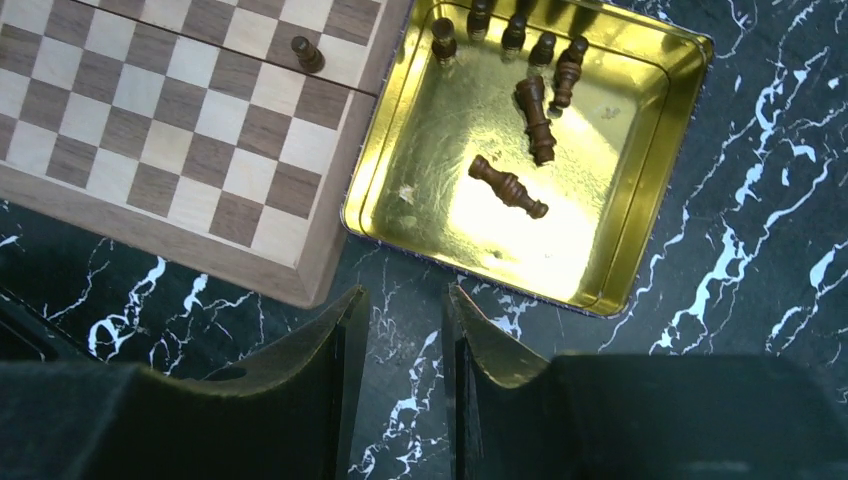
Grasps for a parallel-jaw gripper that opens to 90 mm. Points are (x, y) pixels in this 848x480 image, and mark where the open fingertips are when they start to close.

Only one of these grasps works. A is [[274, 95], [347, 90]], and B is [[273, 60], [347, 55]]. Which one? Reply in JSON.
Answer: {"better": "B", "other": "misses"}

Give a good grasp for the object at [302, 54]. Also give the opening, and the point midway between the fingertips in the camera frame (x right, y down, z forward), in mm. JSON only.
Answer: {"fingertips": [[288, 77], [332, 40]], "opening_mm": 36, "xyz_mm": [-72, -117, 273]}

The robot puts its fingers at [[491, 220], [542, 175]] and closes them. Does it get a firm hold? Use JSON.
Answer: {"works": true}

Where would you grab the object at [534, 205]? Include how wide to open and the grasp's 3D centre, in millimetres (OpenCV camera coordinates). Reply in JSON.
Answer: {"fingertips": [[486, 210], [527, 167]], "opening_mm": 38, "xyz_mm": [54, -36, 286]}

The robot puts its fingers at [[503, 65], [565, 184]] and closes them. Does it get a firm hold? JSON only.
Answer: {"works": true}

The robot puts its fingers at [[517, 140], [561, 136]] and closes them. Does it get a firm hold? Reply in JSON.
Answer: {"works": true}

